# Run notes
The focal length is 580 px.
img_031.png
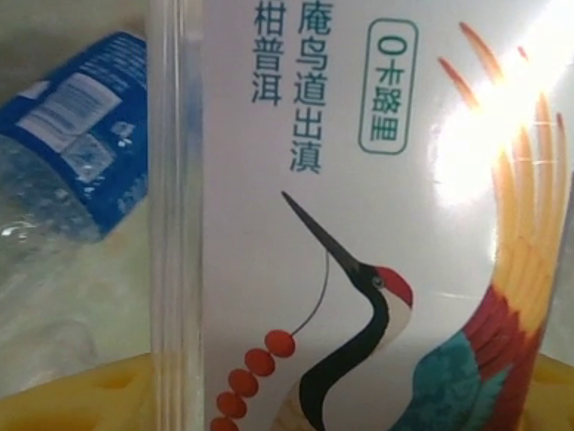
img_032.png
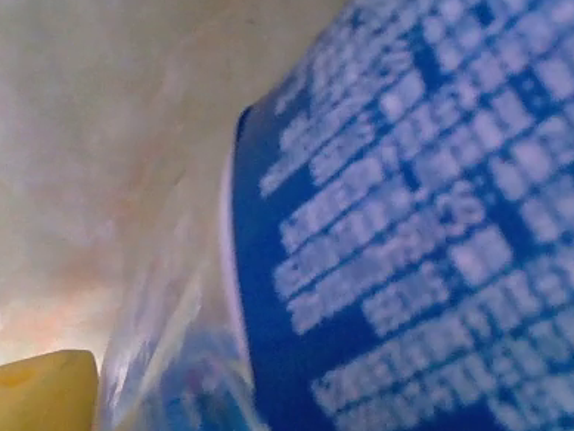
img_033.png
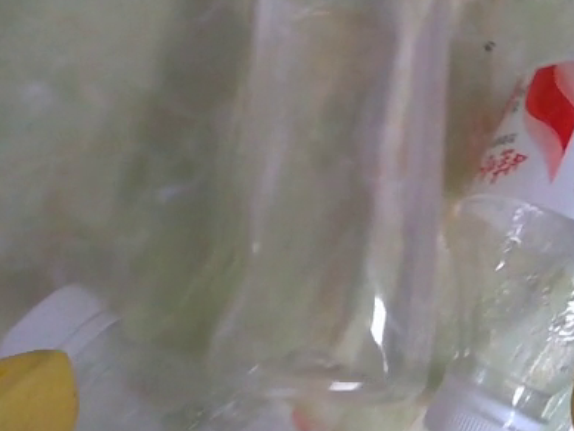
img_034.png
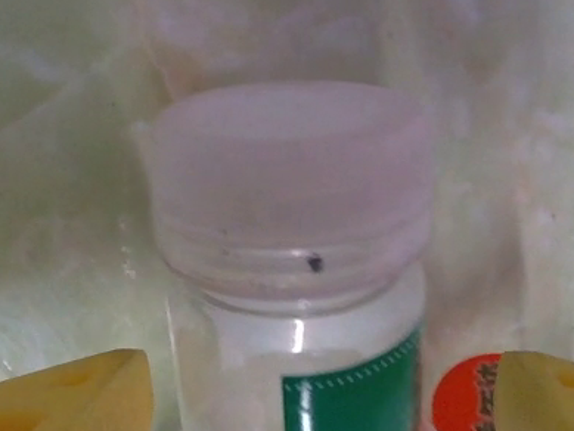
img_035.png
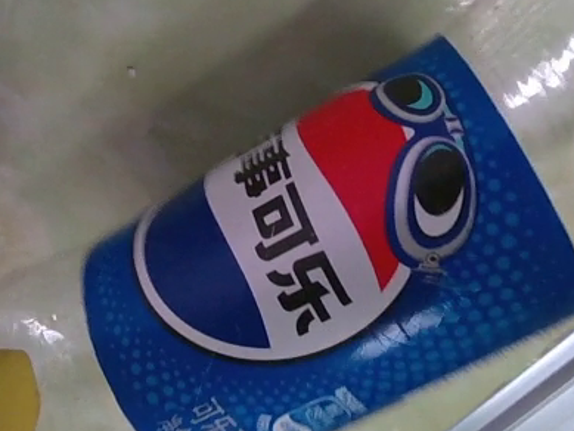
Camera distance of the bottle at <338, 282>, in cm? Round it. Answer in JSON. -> {"result_cm": 9}
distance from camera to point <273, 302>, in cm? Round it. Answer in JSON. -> {"result_cm": 9}
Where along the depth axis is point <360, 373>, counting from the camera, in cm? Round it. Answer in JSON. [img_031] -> {"result_cm": 7}
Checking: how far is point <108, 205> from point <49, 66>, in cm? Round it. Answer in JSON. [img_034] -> {"result_cm": 3}
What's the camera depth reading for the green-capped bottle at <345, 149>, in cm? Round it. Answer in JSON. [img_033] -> {"result_cm": 21}
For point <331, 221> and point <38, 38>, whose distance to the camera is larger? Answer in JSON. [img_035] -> {"result": "point <38, 38>"}
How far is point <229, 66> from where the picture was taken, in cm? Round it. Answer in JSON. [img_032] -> {"result_cm": 10}
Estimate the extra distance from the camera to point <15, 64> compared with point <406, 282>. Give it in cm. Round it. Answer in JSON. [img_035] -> {"result_cm": 4}
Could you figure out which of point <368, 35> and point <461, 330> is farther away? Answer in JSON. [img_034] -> {"result": "point <461, 330>"}
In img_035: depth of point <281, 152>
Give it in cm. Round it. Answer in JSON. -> {"result_cm": 9}
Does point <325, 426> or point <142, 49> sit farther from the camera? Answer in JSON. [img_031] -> {"result": "point <142, 49>"}
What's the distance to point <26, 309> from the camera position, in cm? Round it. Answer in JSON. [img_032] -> {"result_cm": 12}
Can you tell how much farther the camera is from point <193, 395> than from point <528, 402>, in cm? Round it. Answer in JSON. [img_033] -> {"result_cm": 4}
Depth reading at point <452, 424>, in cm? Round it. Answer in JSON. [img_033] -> {"result_cm": 17}
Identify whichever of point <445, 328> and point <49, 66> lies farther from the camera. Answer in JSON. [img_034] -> {"result": "point <445, 328>"}
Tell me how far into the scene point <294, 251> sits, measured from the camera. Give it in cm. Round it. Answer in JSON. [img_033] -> {"result_cm": 21}
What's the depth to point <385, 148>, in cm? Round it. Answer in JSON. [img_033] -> {"result_cm": 21}
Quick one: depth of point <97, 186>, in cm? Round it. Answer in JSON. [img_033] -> {"result_cm": 21}
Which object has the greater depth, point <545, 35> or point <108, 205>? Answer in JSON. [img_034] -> {"result": "point <545, 35>"}
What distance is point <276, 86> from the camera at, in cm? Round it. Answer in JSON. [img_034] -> {"result_cm": 10}
